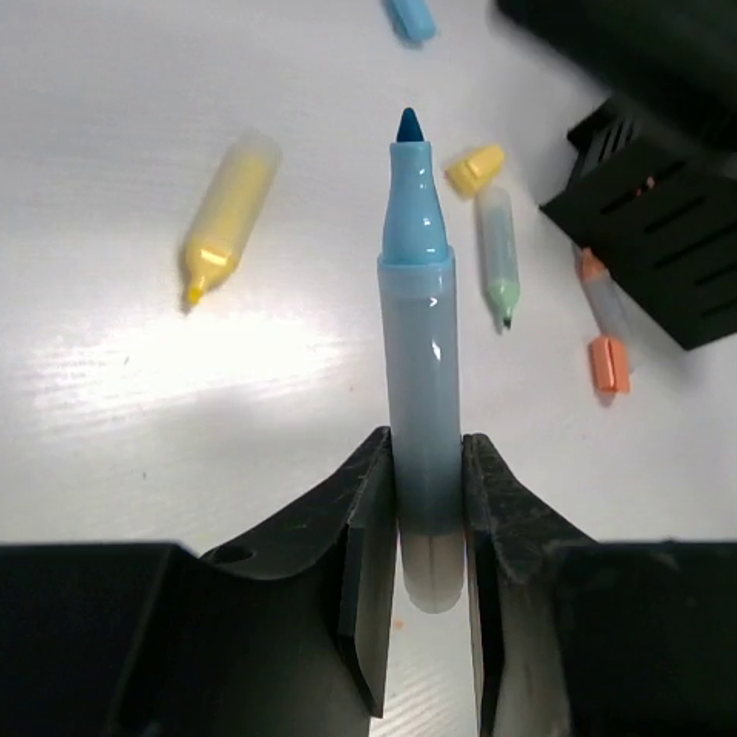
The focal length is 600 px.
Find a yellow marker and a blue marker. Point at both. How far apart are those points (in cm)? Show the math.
Yellow marker: pixel (246, 171), depth ≈ 29.7 cm
Blue marker: pixel (417, 294), depth ≈ 10.6 cm
Gap across the image ≈ 13.0 cm
Depth gap = 29.7 − 10.6 = 19.1 cm
Distance = √(gap across the image² + depth gap²) = √(13.0² + 19.1²) = 23.1 cm
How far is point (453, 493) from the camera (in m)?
0.101
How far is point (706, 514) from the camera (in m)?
0.465
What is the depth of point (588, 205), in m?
0.438
